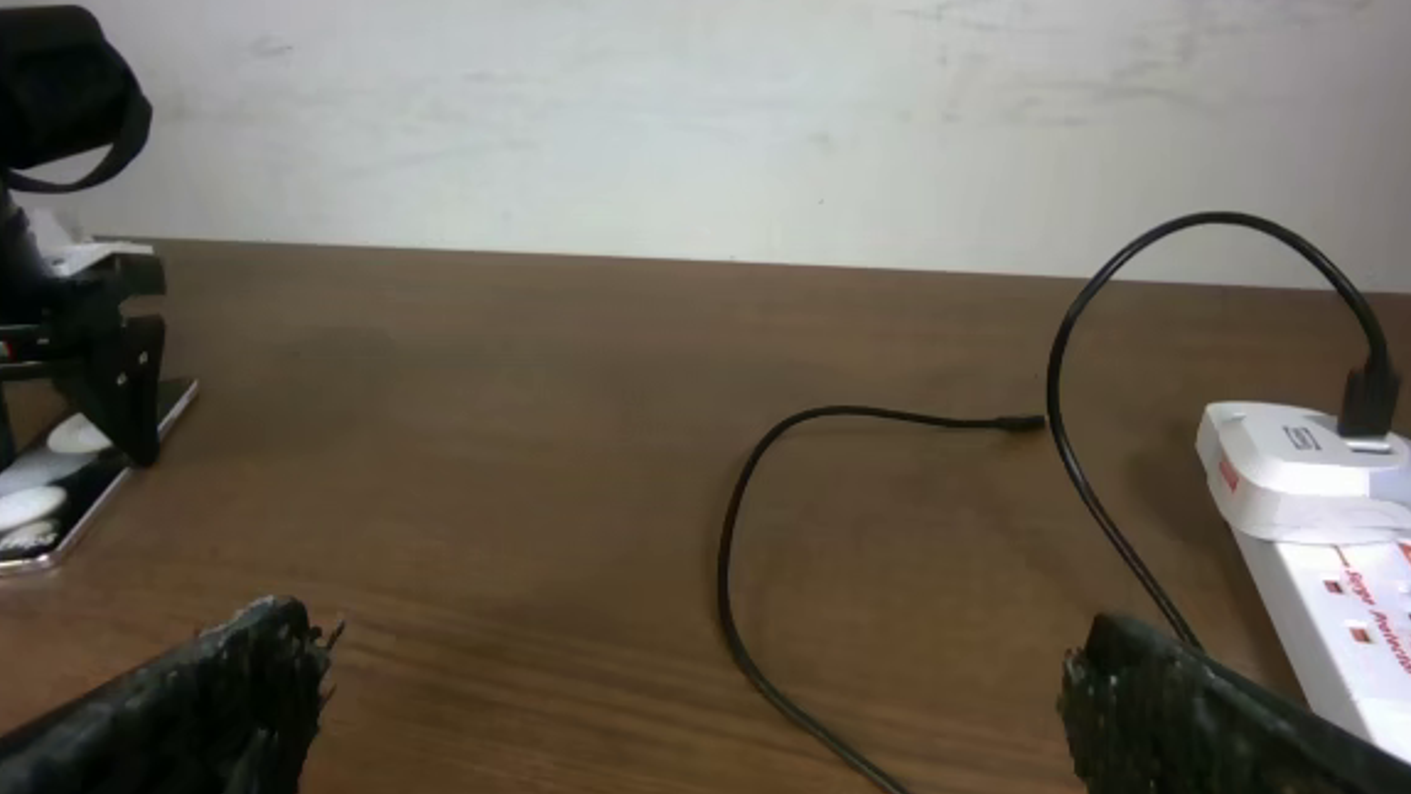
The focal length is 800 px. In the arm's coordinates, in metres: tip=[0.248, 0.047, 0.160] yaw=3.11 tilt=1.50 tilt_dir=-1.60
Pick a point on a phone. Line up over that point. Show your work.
Phone: pixel (13, 529)
Spot straight below the gripper: below the picture
Error right in the picture ≈ -0.349 m
Error up in the picture ≈ 0.228 m
Picture right, in the arm's axes = (cos(yaw), sin(yaw)) = (cos(3.11), sin(3.11)) = (-1.000, 0.032)
Picture up, in the arm's axes = (-sin(yaw), cos(yaw)) = (-0.032, -1.000)
Move = error right × picture right + error up × picture up = -0.349 × (-1.000, 0.032) + 0.228 × (-0.032, -1.000) = (0.342, -0.239) m
New position = tip + move = (0.248, 0.047) + (0.342, -0.239) = (0.590, -0.192) m
Distance to move = √(0.342² + (-0.239)²) = 0.417 m
Lined up already (within 0.02 m)? 0.417 ≥ 0.02, so no
